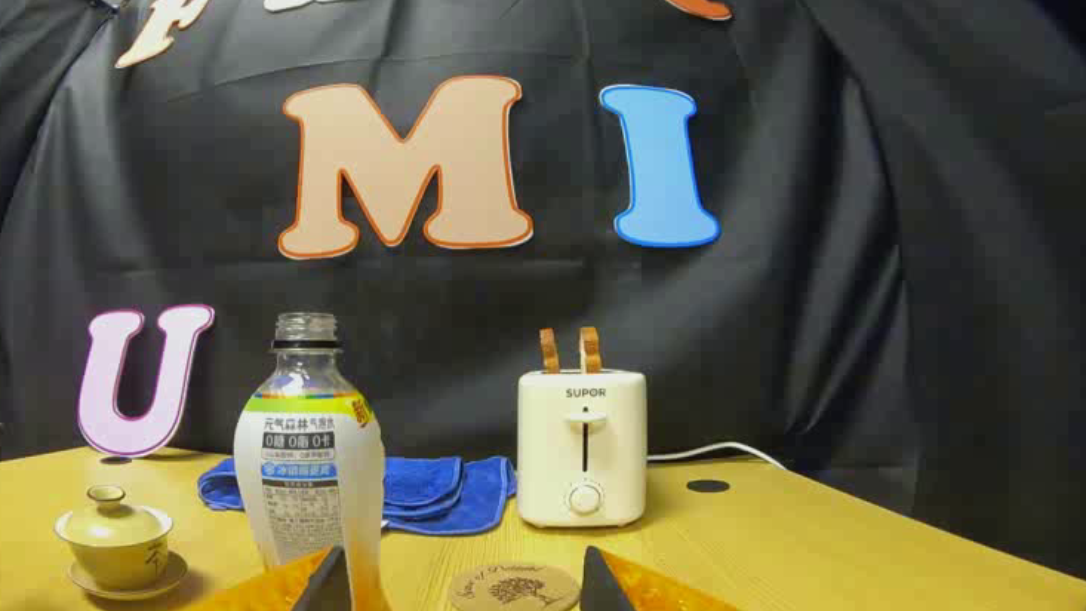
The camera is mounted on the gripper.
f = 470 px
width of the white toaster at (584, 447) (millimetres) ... 126
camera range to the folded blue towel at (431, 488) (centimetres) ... 53
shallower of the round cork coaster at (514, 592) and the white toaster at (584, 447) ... round cork coaster
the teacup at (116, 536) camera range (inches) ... 9
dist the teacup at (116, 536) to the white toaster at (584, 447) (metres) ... 0.40
